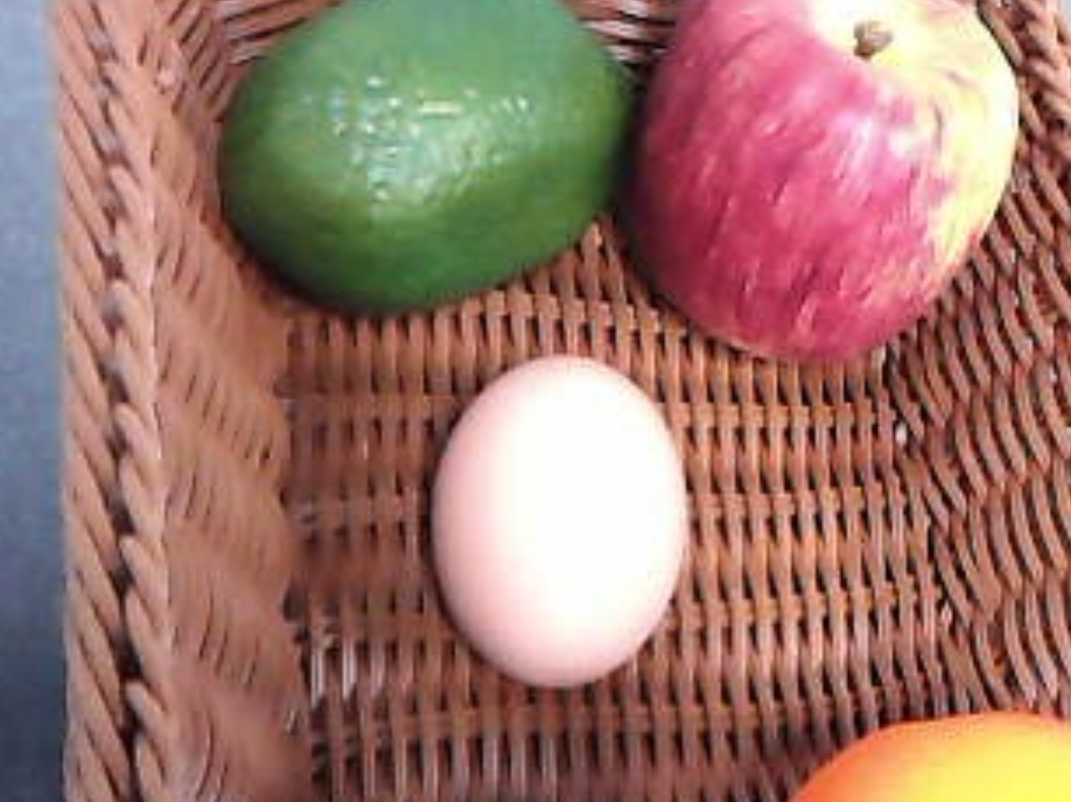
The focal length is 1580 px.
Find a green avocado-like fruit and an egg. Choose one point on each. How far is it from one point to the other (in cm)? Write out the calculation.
Green avocado-like fruit: pixel (425, 141), depth ~ 27.0 cm
Egg: pixel (558, 499), depth ~ 26.1 cm
Offset in the image plane ~ 6.5 cm
Depth offset = 27.0 - 26.1 = 0.9 cm
Distance = sqrt(offset in the image plane**2 + depth offset**2) = sqrt(6.5**2 + 0.9**2) = 6.6 cm
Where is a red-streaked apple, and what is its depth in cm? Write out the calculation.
Location: (831, 124)
Edges: (653, 85), (982, 233)
Size in pixels = sqrt((982 - 653)**2 + (233 - 85)**2) = 361 px
True size ~ 6.7 cm
Depth = focal length * true size / size in pixels = 1580 * 6.7 / 361 = 29.3 cm
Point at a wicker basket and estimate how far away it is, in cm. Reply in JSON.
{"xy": [985, 516], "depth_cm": 32.0}
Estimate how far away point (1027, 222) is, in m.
0.326
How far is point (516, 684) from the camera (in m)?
0.283
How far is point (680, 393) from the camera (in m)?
0.329
